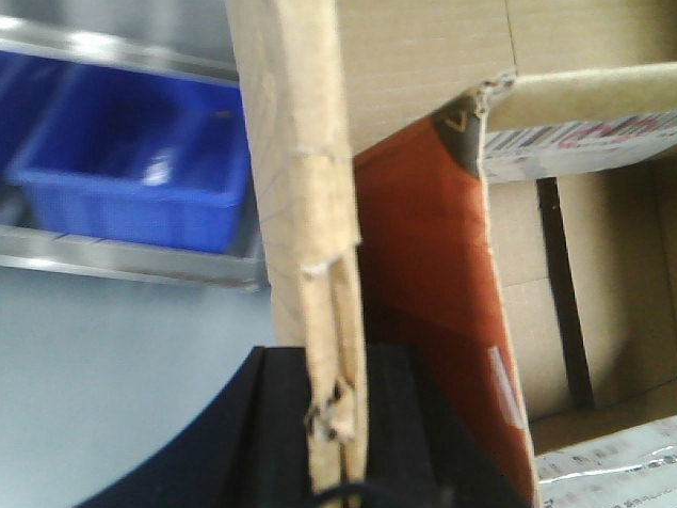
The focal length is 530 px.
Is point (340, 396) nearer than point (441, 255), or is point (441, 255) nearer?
point (340, 396)

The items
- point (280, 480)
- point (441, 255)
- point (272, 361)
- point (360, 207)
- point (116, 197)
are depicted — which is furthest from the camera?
point (116, 197)

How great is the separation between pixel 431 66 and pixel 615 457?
0.208 metres

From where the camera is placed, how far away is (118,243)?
3.294 ft

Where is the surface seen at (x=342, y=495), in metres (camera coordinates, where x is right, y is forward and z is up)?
(0.001, 0.074, -0.033)

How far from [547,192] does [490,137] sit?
0.150 meters

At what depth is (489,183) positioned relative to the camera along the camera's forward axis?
280mm

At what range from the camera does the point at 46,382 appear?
1.096 m

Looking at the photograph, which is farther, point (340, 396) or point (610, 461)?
point (610, 461)

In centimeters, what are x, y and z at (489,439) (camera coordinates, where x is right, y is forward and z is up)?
(3.6, 12.9, -4.4)

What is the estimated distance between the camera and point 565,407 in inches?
11.73

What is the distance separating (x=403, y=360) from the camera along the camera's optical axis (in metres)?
0.099

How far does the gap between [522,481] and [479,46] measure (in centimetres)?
23.7

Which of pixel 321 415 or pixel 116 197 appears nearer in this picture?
pixel 321 415

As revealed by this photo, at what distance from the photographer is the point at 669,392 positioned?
0.997 ft

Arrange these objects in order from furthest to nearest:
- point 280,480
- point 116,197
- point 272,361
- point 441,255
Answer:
point 116,197 → point 441,255 → point 272,361 → point 280,480

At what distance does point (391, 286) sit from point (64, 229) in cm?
98.2

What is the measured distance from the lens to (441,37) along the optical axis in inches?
11.17

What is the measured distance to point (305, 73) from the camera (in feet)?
0.261

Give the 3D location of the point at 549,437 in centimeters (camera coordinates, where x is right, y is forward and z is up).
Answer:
(10.5, 27.0, -9.1)

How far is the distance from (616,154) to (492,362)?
0.178m

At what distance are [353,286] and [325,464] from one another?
27 millimetres

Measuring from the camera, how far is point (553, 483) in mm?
235
